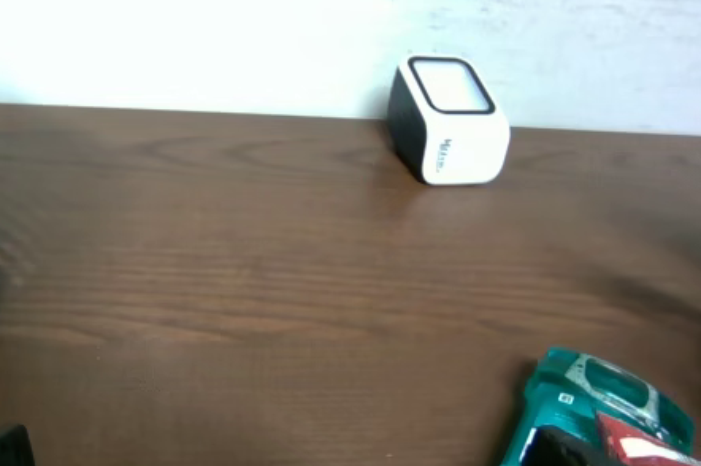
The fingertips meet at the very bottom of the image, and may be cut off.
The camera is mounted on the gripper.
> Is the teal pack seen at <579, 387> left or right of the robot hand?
It's right for the teal pack seen at <579, 387>.
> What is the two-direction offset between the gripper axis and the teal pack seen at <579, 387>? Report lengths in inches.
Go 6.1 inches to the right and 3.7 inches down.
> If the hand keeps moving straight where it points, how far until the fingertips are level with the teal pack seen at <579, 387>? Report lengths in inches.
That'd be 5.3 inches.
